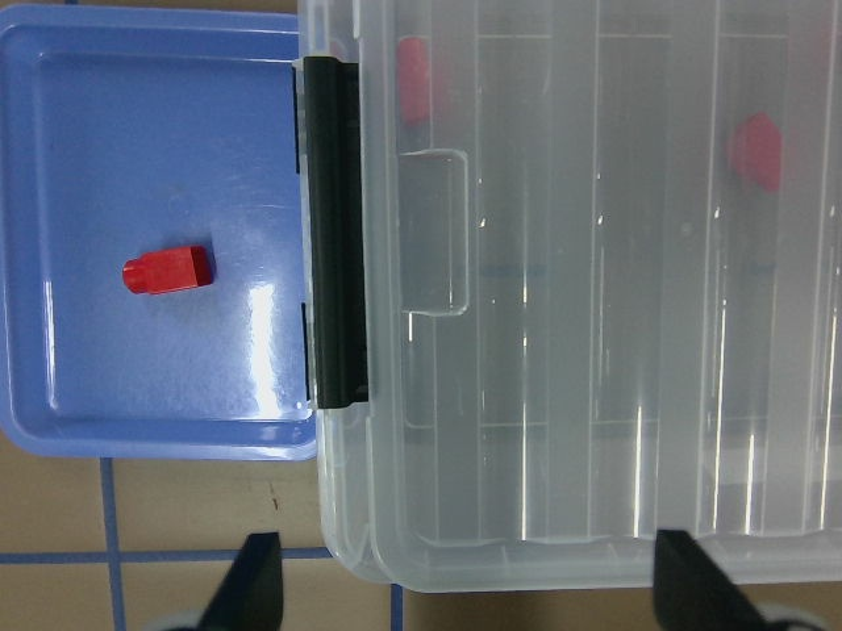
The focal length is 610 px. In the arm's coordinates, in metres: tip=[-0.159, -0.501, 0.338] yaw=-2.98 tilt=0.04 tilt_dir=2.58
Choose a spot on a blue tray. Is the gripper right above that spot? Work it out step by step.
Blue tray: at (148, 130)
Where the gripper would land: (428, 335)
Offset right in the picture: about -0.214 m
Offset up in the picture: about 0.162 m
Picture right, in the arm's axes = (cos(yaw), sin(yaw)) = (cos(-2.98), sin(-2.98)) = (-0.987, -0.161)
Picture up, in the arm's axes = (-sin(yaw), cos(yaw)) = (0.161, -0.987)
Move = offset right * picture right + offset up * picture up = -0.214 * (-0.987, -0.161) + 0.162 * (0.161, -0.987) = (0.237, -0.125) m
Target = tip + move = (-0.159, -0.501) + (0.237, -0.125) = (0.078, -0.626) m
Distance to move = sqrt(0.237^2 + (-0.125)^2) = 0.268 m
Lined up (within 0.02 m)? 0.268 >= 0.02, so no
